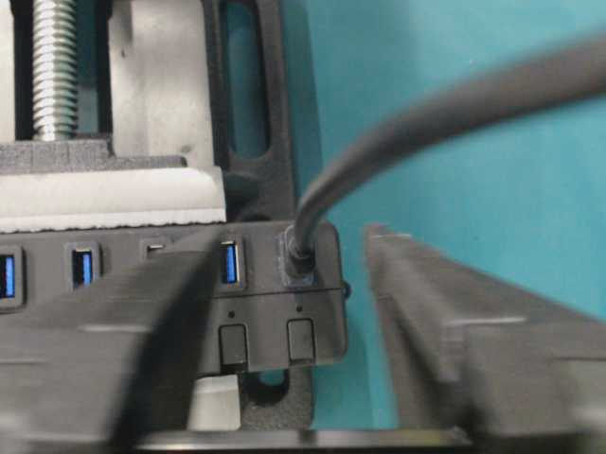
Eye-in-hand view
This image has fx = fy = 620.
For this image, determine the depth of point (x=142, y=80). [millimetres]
Around 214 mm.
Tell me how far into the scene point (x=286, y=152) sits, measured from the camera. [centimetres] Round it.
Somewhere near 24 cm.
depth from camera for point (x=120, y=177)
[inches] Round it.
About 7 in.
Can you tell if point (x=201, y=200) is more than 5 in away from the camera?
yes
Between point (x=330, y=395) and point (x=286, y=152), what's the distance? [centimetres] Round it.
10 cm or so.
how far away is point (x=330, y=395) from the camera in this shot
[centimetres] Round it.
Roughly 24 cm from the viewpoint.
